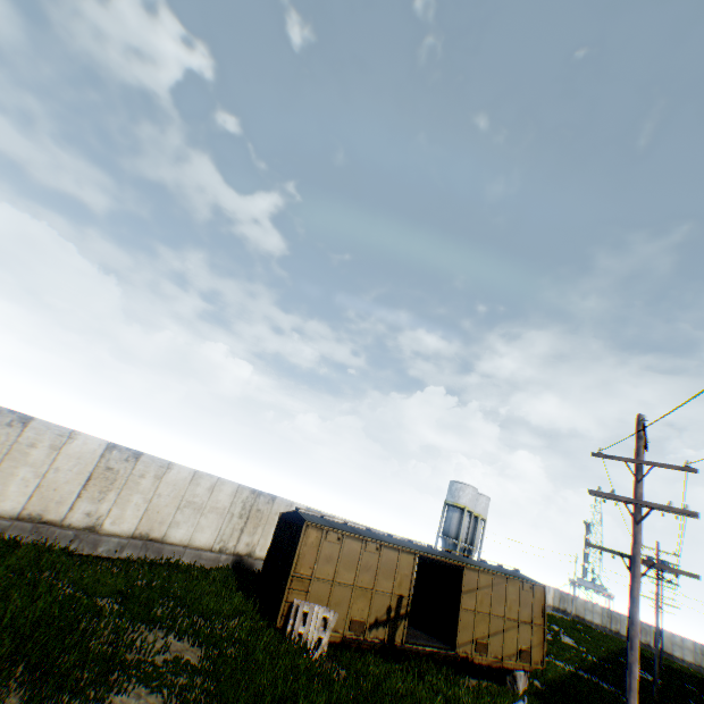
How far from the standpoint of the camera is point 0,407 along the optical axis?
1126cm

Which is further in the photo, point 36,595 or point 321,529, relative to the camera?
point 321,529

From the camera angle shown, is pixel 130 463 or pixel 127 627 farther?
pixel 130 463

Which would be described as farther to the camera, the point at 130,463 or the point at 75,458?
the point at 130,463

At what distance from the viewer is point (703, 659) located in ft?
167

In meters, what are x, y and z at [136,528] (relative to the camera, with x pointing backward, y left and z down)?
(-14.10, 8.24, 6.83)

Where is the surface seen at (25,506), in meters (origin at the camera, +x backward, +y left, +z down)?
(-11.70, 10.35, 4.96)

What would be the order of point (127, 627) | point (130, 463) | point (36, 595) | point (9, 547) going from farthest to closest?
point (130, 463) → point (9, 547) → point (127, 627) → point (36, 595)

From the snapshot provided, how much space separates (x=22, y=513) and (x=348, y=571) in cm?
1088

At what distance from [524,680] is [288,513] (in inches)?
497

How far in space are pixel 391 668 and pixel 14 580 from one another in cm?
1103

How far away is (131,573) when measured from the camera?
12.4 meters

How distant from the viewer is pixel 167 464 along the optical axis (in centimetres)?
1493

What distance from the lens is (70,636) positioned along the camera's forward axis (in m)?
7.65

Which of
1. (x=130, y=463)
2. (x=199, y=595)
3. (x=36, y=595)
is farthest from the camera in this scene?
(x=130, y=463)

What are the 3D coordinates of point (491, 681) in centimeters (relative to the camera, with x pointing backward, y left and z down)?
(-1564, -600, 1426)

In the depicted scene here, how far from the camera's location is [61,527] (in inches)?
488

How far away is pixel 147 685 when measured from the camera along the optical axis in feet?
25.0

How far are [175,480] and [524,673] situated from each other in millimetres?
17114

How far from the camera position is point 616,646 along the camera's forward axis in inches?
1697

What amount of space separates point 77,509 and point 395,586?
11869mm

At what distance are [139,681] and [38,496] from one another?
7.43 meters

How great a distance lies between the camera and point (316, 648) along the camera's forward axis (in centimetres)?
1199
